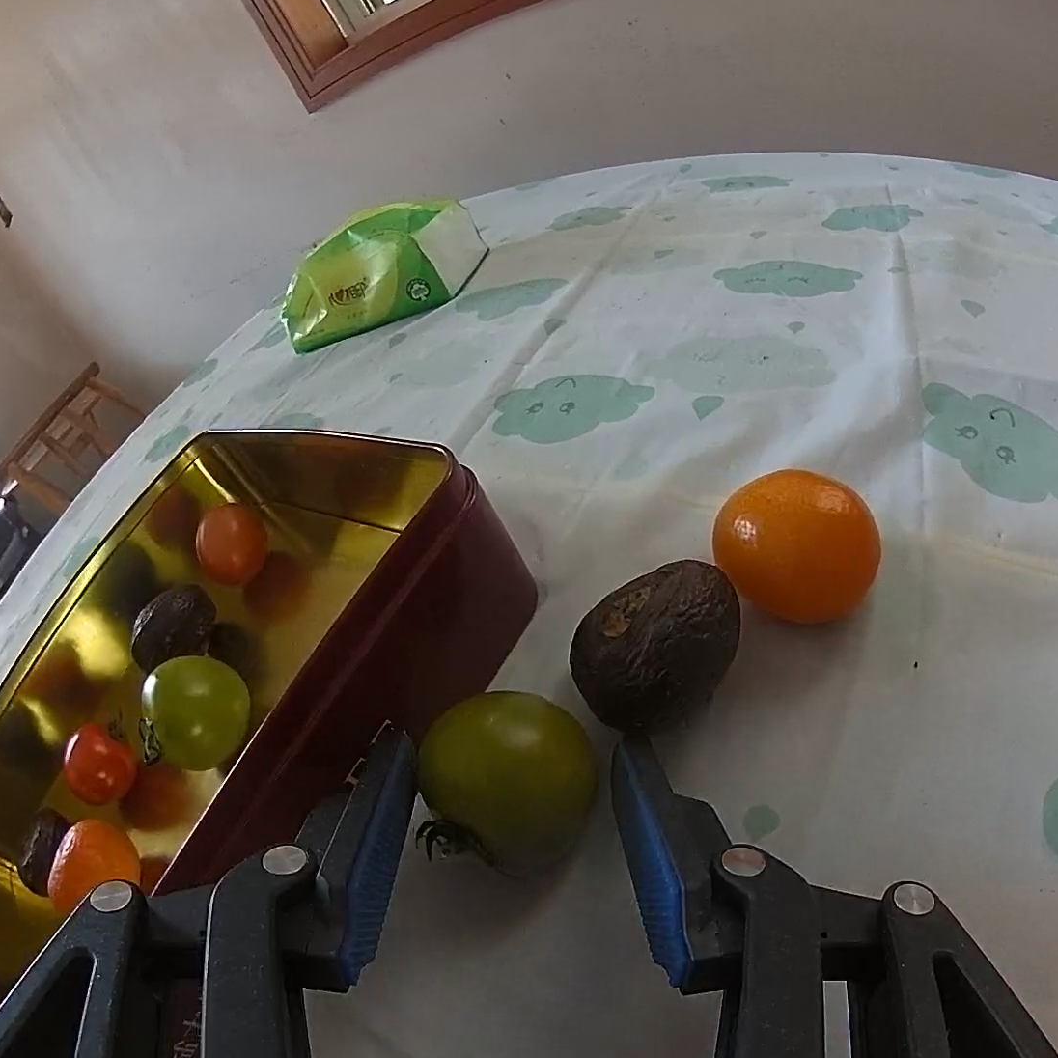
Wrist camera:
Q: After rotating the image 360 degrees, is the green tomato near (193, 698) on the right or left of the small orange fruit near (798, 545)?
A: left
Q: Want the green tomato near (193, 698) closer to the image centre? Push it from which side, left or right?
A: left
